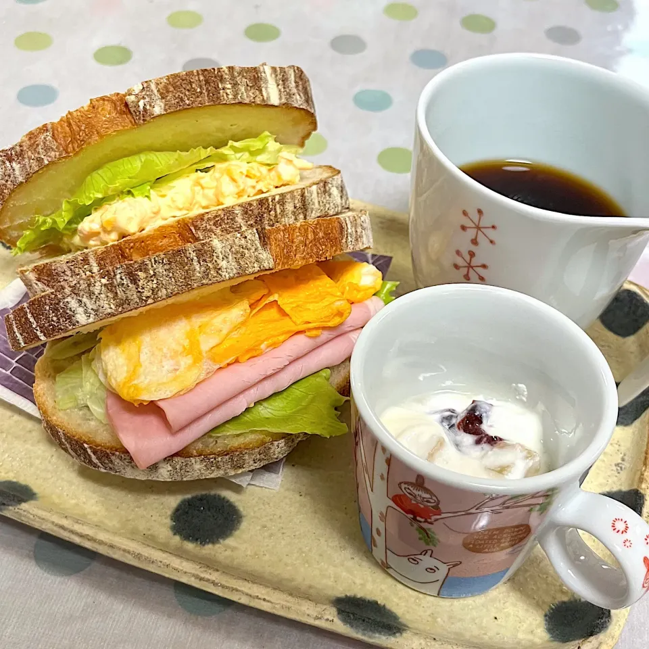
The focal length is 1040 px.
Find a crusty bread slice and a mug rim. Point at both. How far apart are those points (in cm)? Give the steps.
Crusty bread slice: at (183, 276), depth ≈ 32.2 cm
Mug rim: at (473, 480), depth ≈ 26.8 cm
Difference across the image ≈ 9.8 cm
Depth difference = 32.2 − 26.8 = 5.4 cm
Distance = √(difference across the image² + depth difference²) = √(9.8² + 5.4²) = 11.2 cm
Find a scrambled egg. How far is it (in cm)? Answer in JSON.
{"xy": [227, 326], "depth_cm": 34.0}
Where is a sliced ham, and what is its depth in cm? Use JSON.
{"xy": [167, 443], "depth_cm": 33.1}
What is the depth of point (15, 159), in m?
0.340
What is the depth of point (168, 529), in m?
0.329
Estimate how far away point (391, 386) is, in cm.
32.4
